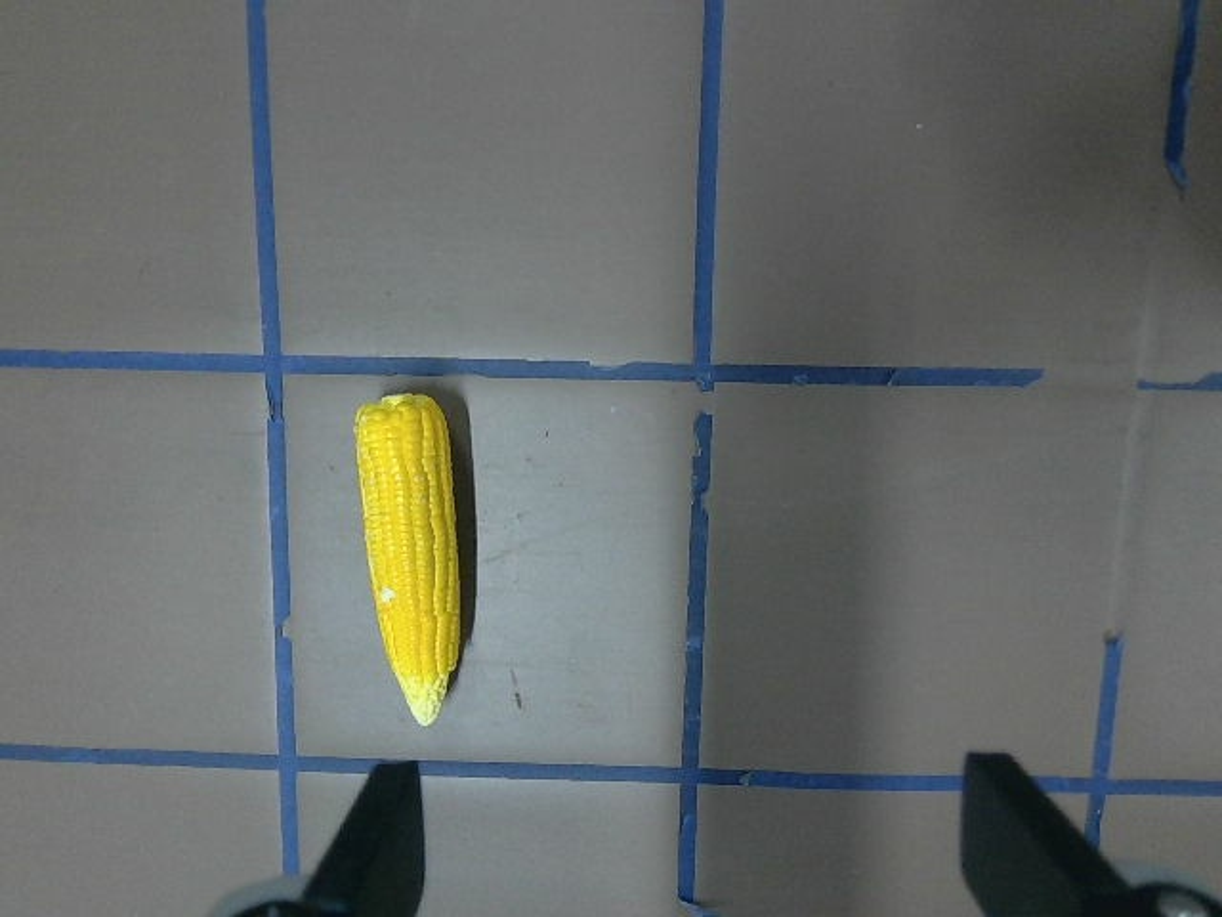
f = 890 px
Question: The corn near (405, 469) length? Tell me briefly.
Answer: Physically, the corn near (405, 469) is about 18.5 cm in length.

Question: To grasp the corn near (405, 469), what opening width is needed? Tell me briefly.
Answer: The estimated width of the corn near (405, 469) is 4.7 cm.

